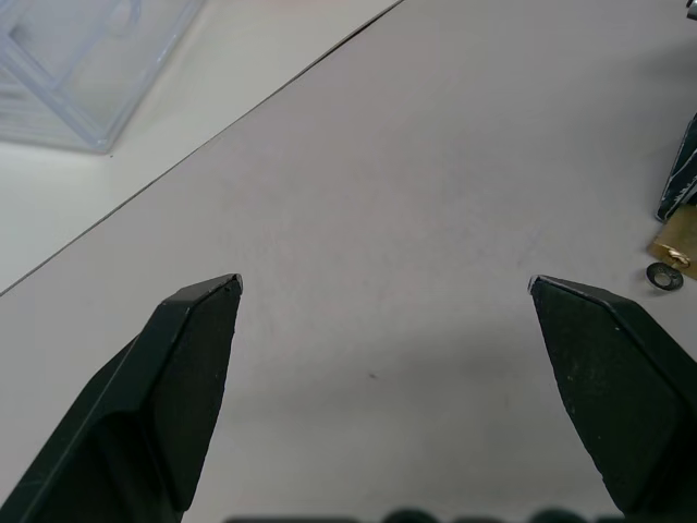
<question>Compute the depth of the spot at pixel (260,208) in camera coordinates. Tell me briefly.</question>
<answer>Estimated at 0.224m.</answer>
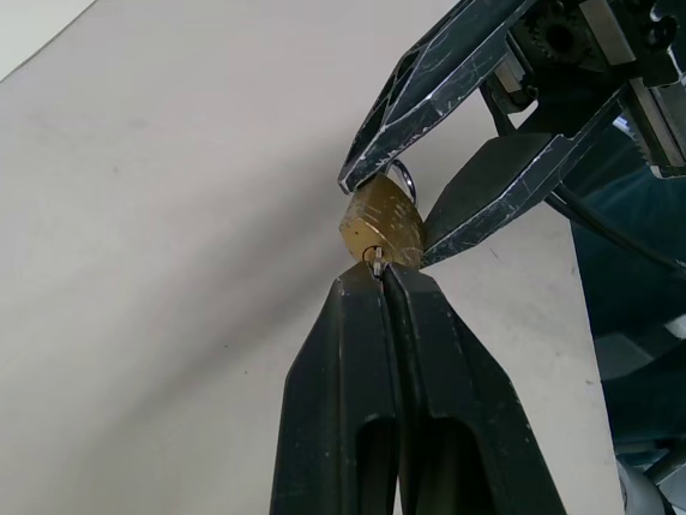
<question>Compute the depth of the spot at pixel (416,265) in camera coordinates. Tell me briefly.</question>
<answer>Estimated at 0.105m.</answer>
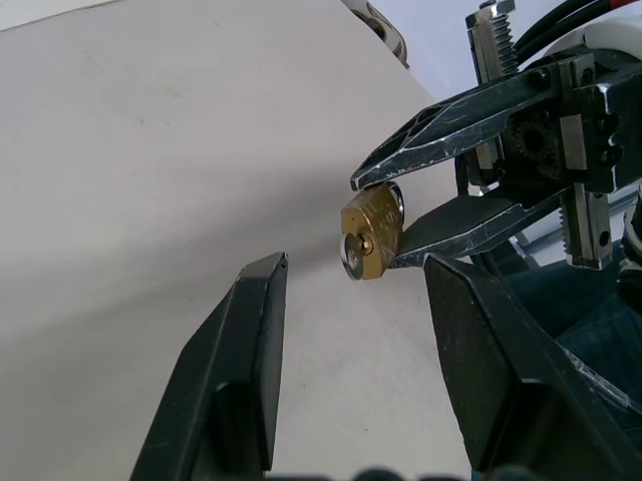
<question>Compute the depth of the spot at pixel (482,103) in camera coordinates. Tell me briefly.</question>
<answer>Estimated at 0.120m.</answer>
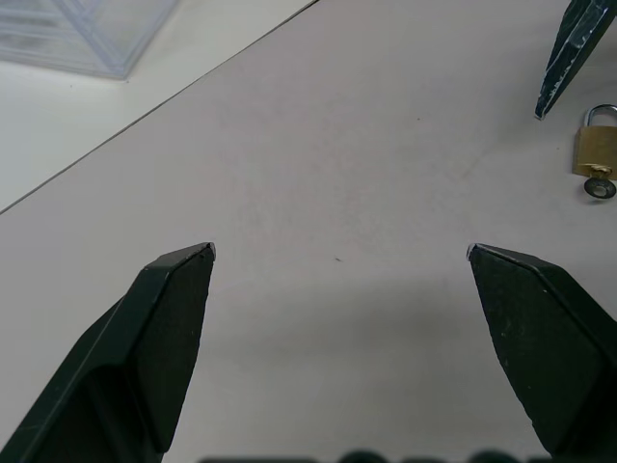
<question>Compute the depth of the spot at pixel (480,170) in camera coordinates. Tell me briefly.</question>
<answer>Estimated at 0.192m.</answer>
